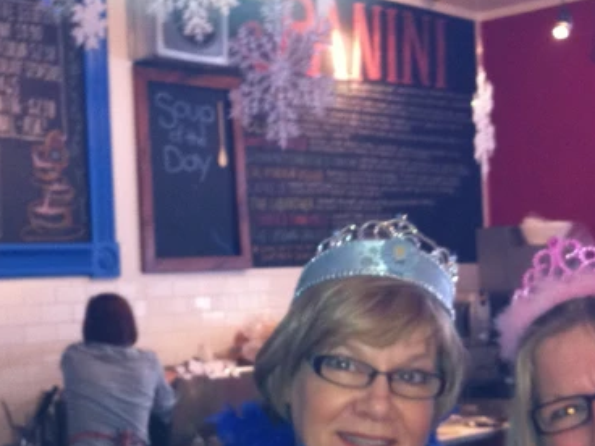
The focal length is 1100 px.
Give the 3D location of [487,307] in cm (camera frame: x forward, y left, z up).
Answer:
(596, -103, -46)

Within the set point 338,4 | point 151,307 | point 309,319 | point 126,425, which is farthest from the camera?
point 338,4

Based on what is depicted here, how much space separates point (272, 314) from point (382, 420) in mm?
3701

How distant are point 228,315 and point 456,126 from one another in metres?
2.18

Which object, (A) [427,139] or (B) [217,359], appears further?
(A) [427,139]

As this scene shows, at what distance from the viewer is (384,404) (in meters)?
1.59

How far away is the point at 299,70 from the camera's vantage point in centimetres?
522

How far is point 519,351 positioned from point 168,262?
3.24 m

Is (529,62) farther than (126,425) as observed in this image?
Yes

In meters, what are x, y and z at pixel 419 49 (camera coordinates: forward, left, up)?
(6.35, -0.70, 0.99)

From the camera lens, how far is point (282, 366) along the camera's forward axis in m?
1.70

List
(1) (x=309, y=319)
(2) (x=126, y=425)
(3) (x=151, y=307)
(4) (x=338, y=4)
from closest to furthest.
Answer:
(1) (x=309, y=319), (2) (x=126, y=425), (3) (x=151, y=307), (4) (x=338, y=4)

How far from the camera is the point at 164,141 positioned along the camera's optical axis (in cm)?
484

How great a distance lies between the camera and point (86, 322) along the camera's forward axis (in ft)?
12.9

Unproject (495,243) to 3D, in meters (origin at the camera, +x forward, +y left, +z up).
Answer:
(6.26, -1.13, -0.12)

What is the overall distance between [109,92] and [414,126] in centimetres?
218

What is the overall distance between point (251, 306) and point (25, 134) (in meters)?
1.42

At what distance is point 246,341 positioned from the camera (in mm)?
4934

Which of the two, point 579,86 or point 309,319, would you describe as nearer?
point 309,319

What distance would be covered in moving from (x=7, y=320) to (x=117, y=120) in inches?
39.2

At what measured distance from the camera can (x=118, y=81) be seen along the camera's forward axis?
4.68 metres

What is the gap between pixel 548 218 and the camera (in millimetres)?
6532

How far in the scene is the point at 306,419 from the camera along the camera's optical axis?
1.63 metres
